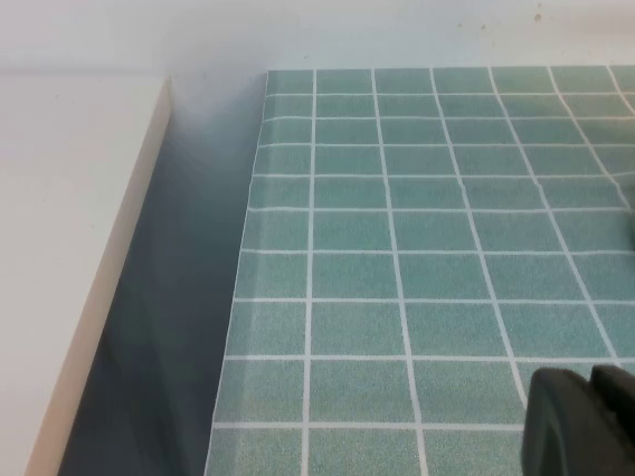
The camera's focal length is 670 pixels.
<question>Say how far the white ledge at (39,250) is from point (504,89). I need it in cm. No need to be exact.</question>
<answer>41 centimetres</answer>
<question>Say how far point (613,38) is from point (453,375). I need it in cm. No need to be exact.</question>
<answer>43 centimetres</answer>
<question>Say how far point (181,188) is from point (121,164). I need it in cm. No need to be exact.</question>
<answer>20 centimetres</answer>
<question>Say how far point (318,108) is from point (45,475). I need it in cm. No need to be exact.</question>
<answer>36 centimetres</answer>
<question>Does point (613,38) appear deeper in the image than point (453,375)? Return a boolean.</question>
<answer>True</answer>
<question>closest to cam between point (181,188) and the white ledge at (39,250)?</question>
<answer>The white ledge at (39,250)</answer>
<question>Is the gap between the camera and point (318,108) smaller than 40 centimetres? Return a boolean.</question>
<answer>False</answer>
